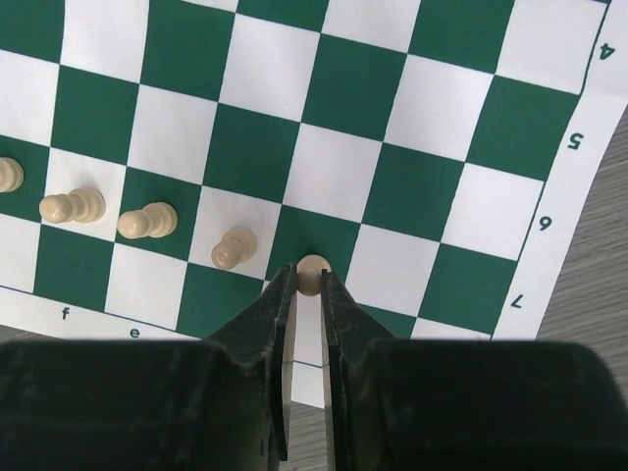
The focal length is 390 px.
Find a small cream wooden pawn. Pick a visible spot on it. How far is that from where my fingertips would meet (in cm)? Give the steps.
Where the fingertips would meet: at (308, 281), depth ≈ 14.9 cm
Small cream wooden pawn: at (153, 221), depth ≈ 16.1 cm
Ahead = object depth − fingertip depth = 16.1 − 14.9 = 1.2 cm
Right of the fingertips ≈ -6.5 cm
Down from the fingertips ≈ -2.4 cm
Straight-line distance = √(ahead² + right² + down²) = √(1.2² + (-6.5)² + (-2.4)²) = 7.0 cm
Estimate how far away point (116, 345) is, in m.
0.034
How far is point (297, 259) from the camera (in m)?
0.178
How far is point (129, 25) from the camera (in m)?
0.163
